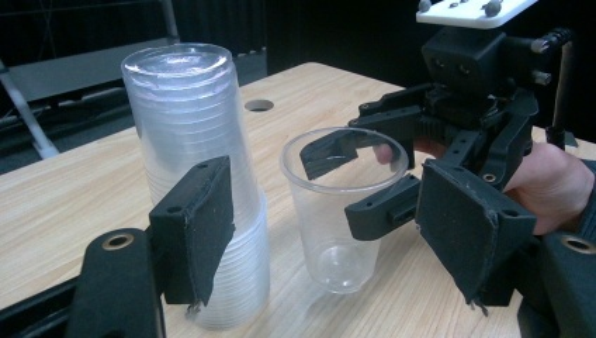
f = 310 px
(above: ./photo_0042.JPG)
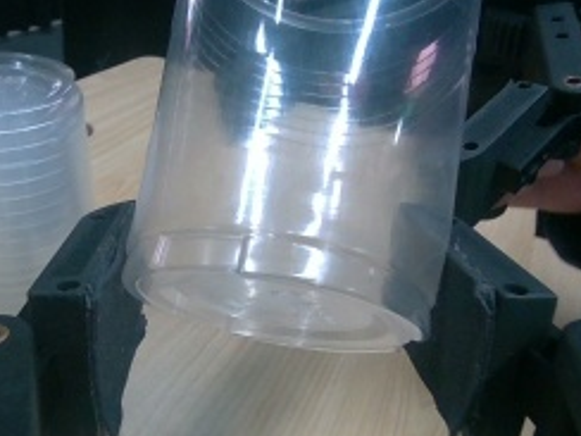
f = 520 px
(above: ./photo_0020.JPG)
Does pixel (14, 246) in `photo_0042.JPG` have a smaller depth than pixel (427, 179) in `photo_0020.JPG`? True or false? false
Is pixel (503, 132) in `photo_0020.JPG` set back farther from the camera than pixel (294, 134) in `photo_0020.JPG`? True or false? true
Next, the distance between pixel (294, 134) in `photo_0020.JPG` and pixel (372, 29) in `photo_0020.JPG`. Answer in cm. 1.9 centimeters
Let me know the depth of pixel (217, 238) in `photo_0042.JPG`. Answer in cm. 8.9 centimeters
